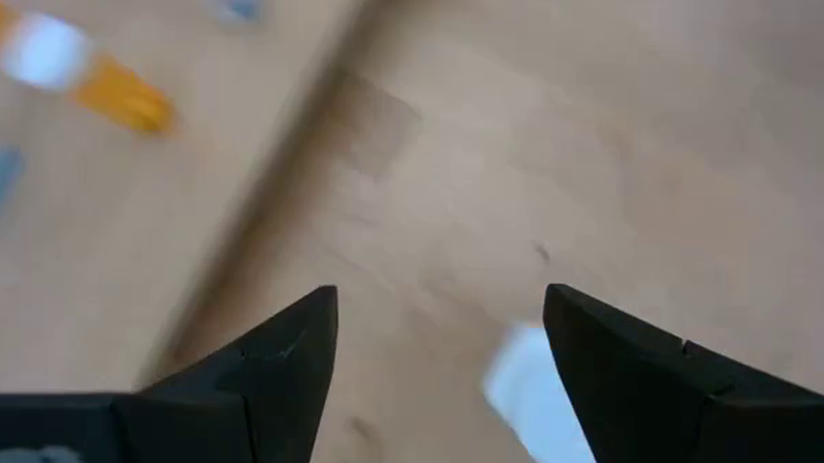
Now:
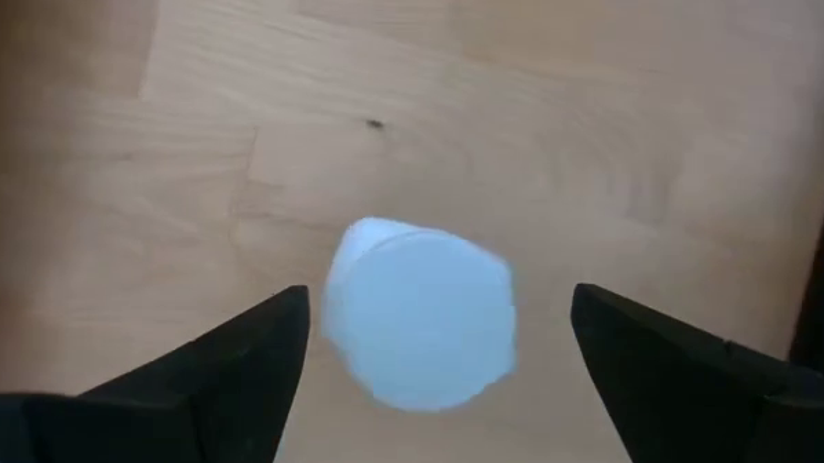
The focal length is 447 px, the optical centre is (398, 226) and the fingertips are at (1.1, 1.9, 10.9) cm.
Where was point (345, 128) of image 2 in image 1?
[519, 248]
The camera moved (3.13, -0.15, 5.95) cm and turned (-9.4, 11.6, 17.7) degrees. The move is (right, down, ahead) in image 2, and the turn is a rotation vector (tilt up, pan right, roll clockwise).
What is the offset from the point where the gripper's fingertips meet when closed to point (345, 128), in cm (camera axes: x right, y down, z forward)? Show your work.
Same point in image 1: (519, 248)
Lens distortion: small
Without the rotation = (519, 248) rotated by (9.4, -11.6, -17.7) degrees = (417, 152)
Disparity in x = 417 − 345 = 72 px
Pixels from centre = 417 − 398 = 19 px
Depth = (focal length × move right − pixels from centre × move ahead) / disparity = (447 × 3.13 − 19 × 5.95) / 72 = (1399.11 − 113.05) / 72 = 1286.06 / 72 = 17.9 cm
Right of the camera = (x − centre x) × depth / focal length = (345 − 398) × 17.9 / 447 = -2.1 cm
Down from the camera = (y − centre y) × depth / focal length = (128 − 226) × 17.9 / 447 = -3.9 cm
From the fingertips = (right, down, depth) − fingertips = (-2.1, -3.9, 17.9) − (1.1, 1.9, 10.9) = (-3.2, -5.8, 7.0) cm
If I closed now, would that point be between the fingertips? no
